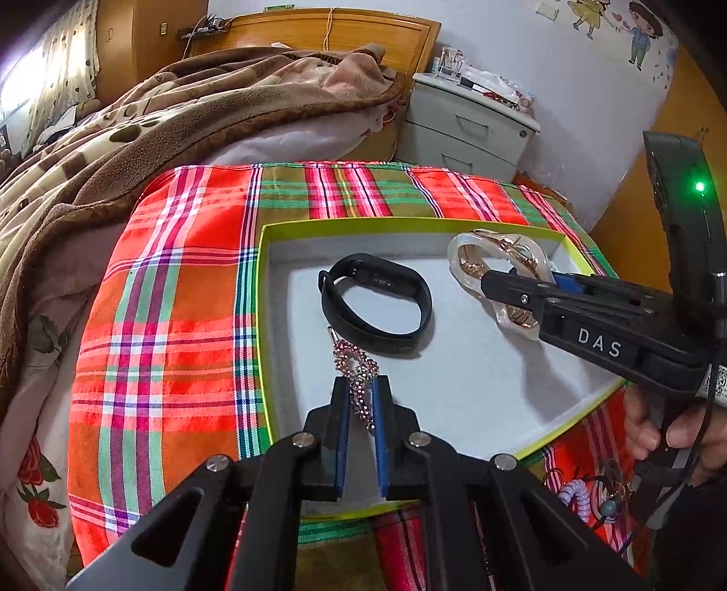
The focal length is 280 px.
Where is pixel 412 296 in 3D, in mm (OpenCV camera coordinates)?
(33, -10, 171)

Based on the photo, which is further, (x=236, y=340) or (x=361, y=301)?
(x=361, y=301)

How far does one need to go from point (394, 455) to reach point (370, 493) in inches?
2.11

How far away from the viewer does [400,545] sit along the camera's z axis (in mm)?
93

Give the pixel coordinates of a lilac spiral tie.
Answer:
[580,492]

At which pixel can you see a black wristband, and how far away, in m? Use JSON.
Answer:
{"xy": [377, 301], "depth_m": 0.168}

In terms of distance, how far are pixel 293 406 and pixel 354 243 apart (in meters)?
0.10

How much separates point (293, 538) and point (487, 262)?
0.22 m

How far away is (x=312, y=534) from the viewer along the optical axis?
9.1 cm

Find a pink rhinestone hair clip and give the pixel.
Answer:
(356, 382)

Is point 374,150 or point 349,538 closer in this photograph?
point 349,538

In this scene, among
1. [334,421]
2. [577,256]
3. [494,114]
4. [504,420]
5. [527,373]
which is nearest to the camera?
[334,421]

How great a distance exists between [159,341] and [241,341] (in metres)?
0.05

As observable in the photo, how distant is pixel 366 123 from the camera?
0.54m

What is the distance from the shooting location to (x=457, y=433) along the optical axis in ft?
0.42

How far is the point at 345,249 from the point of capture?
174 mm

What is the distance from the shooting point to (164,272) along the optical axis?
0.492 ft

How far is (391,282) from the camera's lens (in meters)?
0.17

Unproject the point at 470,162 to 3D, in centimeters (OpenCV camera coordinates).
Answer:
(34.2, -46.6, 72.7)

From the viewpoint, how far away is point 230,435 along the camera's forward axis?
0.11 metres
